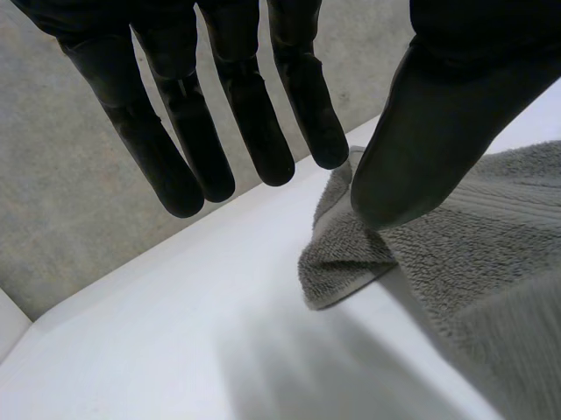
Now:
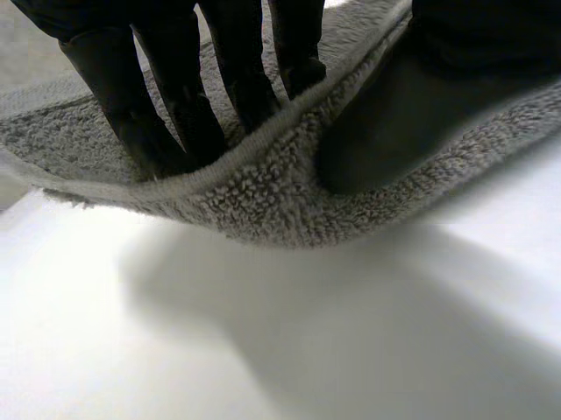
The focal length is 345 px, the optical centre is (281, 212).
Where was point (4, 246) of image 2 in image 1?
[81, 322]
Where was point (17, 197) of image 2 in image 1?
[100, 275]
